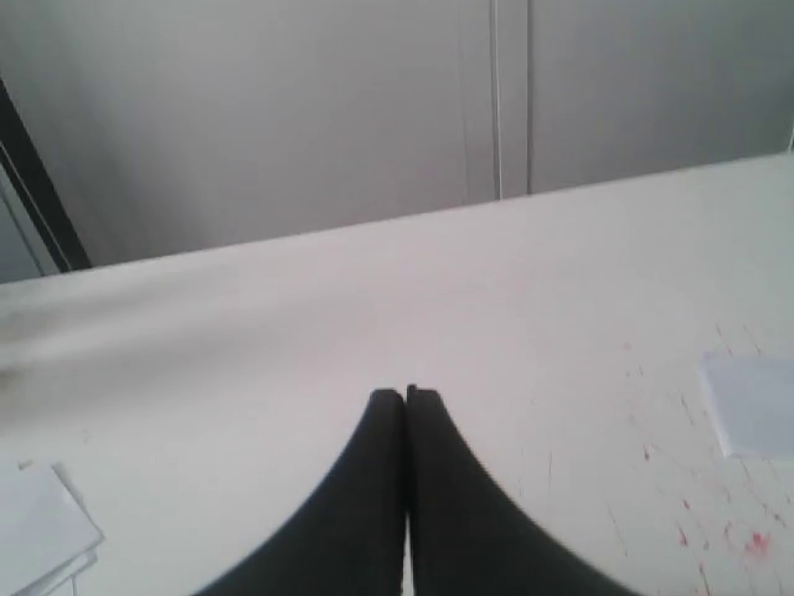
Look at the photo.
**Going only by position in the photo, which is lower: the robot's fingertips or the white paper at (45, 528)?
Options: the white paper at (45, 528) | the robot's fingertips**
the white paper at (45, 528)

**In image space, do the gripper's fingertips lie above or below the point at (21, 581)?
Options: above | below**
above

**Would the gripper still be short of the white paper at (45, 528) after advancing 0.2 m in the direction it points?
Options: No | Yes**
Yes

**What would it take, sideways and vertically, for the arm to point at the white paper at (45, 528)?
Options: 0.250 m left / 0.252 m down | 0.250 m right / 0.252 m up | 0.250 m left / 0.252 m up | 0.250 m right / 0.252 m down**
0.250 m left / 0.252 m down

